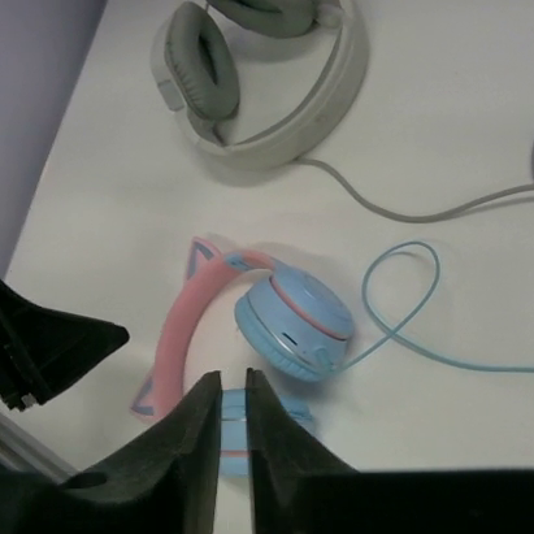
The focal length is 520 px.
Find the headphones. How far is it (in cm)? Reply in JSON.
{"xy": [192, 65], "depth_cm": 44.9}
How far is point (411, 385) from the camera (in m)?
0.344
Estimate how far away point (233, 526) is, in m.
0.399
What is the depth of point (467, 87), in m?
0.373
